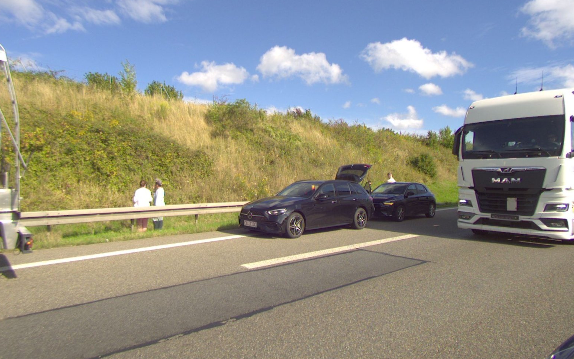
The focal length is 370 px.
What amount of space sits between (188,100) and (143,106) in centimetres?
543

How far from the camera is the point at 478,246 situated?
28.1ft

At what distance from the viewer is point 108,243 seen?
7947 mm

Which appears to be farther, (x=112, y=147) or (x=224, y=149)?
(x=224, y=149)

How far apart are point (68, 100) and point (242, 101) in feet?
32.2

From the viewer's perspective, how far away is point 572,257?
302 inches

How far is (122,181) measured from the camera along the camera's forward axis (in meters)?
13.3

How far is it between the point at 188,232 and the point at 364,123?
1361 inches

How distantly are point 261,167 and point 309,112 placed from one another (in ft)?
68.0

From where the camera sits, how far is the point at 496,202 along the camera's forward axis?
9534 mm

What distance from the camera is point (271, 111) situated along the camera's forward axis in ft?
101

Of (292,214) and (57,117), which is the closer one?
(292,214)

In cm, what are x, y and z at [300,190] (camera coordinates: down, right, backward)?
(34, 41, -1168)

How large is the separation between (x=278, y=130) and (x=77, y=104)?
12633mm

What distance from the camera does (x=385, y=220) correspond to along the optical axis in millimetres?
13775

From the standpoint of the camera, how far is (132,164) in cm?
1367

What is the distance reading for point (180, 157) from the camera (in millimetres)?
15783

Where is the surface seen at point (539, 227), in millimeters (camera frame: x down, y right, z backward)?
(1076, 5839, -8944)

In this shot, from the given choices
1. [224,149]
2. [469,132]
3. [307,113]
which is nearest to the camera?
[469,132]

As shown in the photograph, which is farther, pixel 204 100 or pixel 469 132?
pixel 204 100

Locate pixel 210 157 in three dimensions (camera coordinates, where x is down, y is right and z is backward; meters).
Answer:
(-1.01, -3.68, -17.41)

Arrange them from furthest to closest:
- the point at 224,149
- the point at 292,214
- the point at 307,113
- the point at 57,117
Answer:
the point at 307,113 → the point at 224,149 → the point at 57,117 → the point at 292,214

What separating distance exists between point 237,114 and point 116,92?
7320 mm
